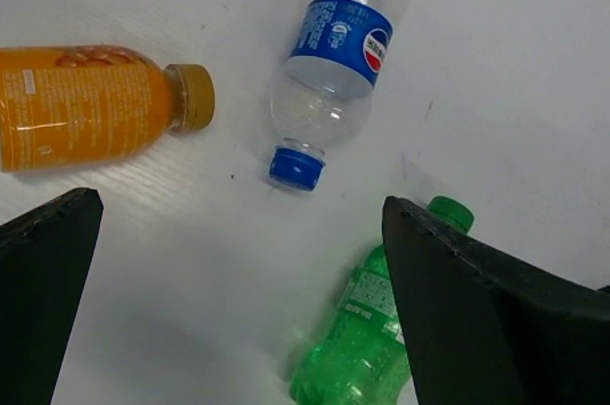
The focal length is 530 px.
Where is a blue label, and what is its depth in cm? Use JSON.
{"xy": [343, 31], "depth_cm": 30.7}
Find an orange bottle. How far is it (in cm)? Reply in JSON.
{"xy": [79, 104], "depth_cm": 25.1}
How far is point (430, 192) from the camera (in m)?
0.375
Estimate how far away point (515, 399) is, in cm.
7.3
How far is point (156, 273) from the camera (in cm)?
31.8
